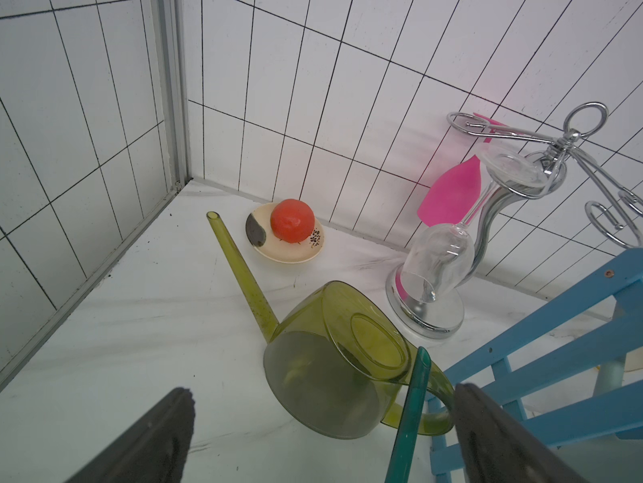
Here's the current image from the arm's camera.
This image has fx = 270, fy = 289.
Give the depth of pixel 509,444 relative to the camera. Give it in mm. 69 mm
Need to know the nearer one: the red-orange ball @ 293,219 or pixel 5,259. Pixel 5,259
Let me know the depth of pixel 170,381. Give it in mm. 313 mm
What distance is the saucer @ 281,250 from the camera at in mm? 495 mm
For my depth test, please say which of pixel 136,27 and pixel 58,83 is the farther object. Pixel 136,27
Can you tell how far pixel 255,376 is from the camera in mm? 349 mm
